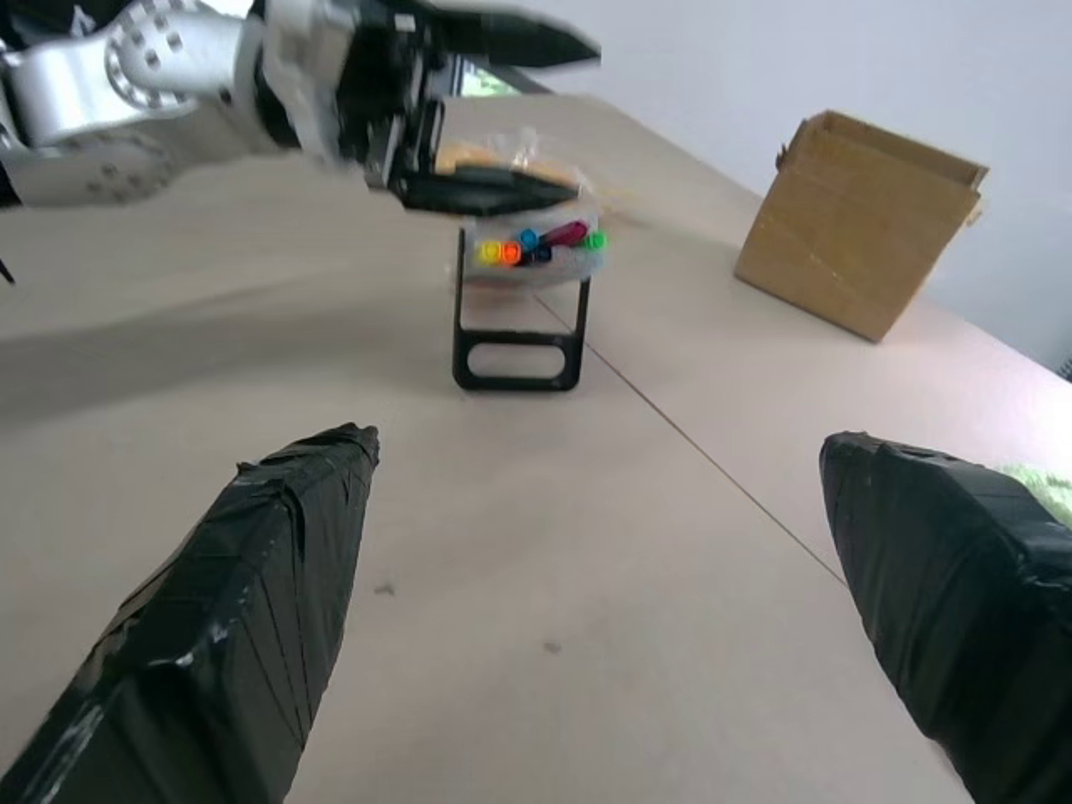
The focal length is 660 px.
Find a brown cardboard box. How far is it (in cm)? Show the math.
Pixel: (865, 205)
Edges: (772, 184), (936, 257)
Apparent span = √((936 - 772)² + (257 - 184)²) = 180 px
Real span ≈ 12.7 cm
Depth = focal length × real span / apparent span = 660 × 12.7 / 180 = 46.6 cm
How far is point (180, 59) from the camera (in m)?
0.257
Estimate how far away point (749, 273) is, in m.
0.539
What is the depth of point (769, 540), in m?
0.316
